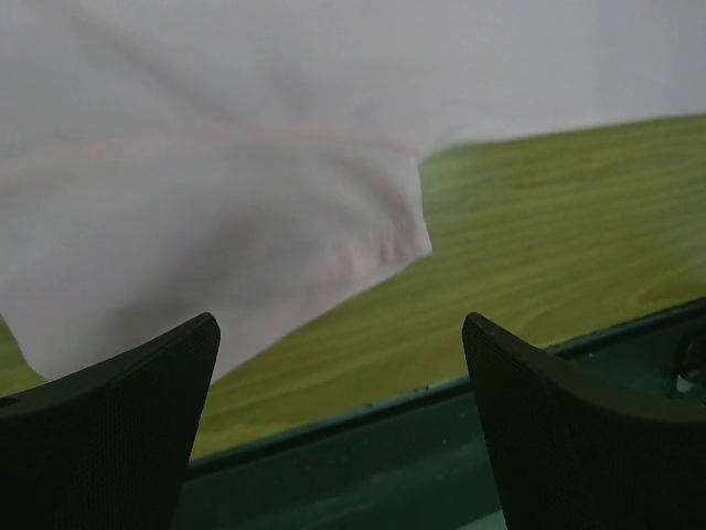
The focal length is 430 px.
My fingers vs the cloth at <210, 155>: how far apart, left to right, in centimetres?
4.8 centimetres to the left
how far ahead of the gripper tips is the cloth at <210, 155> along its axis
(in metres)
0.055 metres
